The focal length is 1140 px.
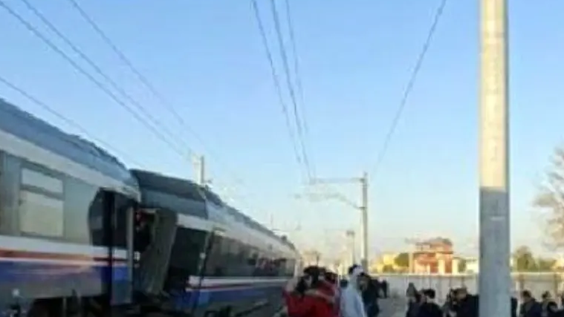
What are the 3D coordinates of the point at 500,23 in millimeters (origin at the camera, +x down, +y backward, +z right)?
(-1230, -10292, 1985)

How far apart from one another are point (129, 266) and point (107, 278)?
1.88 m

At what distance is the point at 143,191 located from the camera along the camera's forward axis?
25.3m

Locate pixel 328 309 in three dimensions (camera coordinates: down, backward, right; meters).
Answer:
(1.44, -10.75, 0.44)

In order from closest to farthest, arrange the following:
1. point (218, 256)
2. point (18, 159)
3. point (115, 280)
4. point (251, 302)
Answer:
1. point (18, 159)
2. point (115, 280)
3. point (218, 256)
4. point (251, 302)

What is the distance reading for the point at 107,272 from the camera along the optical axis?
19935 millimetres

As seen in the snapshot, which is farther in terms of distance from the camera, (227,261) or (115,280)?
(227,261)

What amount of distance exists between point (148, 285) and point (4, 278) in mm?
11024

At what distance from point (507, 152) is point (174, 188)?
17.5 meters

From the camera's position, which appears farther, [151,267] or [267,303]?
[267,303]

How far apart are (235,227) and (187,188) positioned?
20.9 feet

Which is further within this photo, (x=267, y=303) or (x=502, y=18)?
(x=267, y=303)

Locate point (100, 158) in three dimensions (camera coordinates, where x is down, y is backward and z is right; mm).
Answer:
(2, -19854, -3128)

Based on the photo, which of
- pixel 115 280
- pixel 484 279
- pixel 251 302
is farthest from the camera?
pixel 251 302

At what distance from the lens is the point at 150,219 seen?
24.4m

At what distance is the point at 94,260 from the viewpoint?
18.8 meters

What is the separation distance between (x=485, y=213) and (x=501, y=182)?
32 cm

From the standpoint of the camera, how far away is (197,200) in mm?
28153

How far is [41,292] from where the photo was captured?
15.4m

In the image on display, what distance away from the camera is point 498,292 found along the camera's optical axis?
400 inches

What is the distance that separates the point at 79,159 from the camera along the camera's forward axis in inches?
700

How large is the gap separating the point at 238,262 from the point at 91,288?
15752mm
